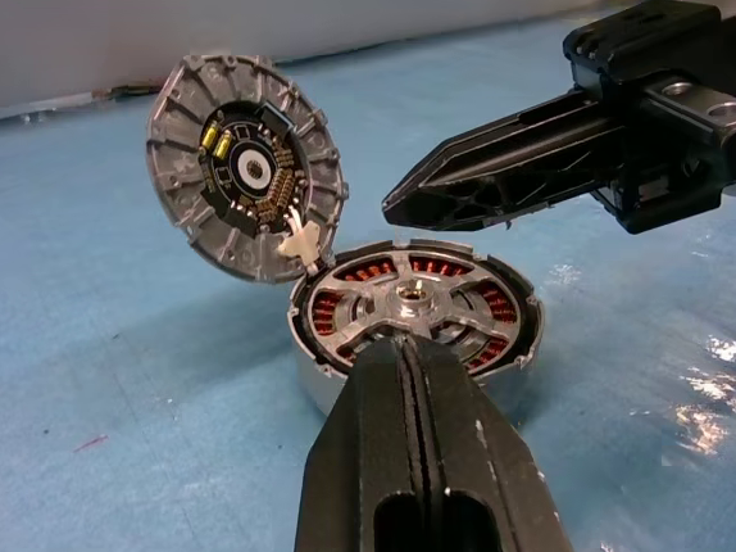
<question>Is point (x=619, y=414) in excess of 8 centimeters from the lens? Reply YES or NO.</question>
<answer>YES</answer>
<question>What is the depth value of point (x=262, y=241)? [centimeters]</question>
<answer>Around 19.1 centimeters.</answer>
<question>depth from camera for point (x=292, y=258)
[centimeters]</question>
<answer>Roughly 20.1 centimeters.</answer>
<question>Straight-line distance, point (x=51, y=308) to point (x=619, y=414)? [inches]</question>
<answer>Approximately 10.0 inches.</answer>
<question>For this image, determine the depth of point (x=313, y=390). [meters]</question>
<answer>Its depth is about 0.176 meters.</answer>
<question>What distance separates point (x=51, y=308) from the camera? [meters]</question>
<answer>Depth: 0.237 meters.</answer>
